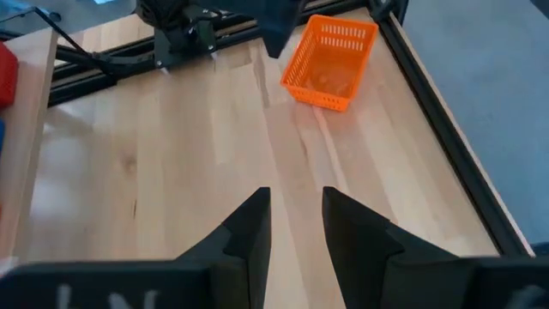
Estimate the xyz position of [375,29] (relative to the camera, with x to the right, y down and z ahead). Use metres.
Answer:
(0.158, -0.192, 0.426)

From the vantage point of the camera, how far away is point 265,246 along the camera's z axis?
8.4 centimetres

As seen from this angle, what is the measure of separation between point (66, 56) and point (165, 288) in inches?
23.76

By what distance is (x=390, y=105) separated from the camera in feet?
1.415

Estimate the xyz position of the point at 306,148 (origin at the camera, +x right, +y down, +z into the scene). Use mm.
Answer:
(51, -7, 431)

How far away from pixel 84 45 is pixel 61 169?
0.304 meters

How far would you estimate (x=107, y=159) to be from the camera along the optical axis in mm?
492

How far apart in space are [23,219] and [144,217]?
0.498 ft

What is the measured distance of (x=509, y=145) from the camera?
1.085m

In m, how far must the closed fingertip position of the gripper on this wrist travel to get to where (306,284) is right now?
0.292

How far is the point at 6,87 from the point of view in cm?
36.6

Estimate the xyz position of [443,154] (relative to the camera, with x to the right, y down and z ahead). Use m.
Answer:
(0.238, 0.003, 0.384)

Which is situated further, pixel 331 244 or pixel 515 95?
pixel 515 95

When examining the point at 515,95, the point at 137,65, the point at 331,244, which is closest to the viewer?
the point at 331,244

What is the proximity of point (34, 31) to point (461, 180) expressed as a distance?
670 mm

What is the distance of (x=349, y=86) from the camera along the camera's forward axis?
0.455m

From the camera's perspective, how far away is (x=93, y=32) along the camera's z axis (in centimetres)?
63.7

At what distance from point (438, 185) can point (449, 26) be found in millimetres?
1348

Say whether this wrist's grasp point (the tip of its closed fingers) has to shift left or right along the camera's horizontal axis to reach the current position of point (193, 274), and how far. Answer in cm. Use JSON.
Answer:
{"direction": "left", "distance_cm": 2.1}

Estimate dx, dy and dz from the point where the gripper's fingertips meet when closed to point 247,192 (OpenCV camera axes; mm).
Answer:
(-51, 42, 312)

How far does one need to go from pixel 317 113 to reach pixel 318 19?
162mm

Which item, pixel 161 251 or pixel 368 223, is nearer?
pixel 368 223

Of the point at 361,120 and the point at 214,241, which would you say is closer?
the point at 214,241

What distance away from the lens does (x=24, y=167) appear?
33.0 cm

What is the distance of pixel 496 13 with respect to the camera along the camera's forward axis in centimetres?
132.9

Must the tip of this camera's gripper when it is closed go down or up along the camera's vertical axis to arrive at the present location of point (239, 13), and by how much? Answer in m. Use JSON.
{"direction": "up", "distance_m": 0.147}

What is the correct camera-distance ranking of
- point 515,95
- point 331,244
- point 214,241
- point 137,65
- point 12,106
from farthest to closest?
point 515,95 > point 137,65 > point 12,106 > point 331,244 > point 214,241
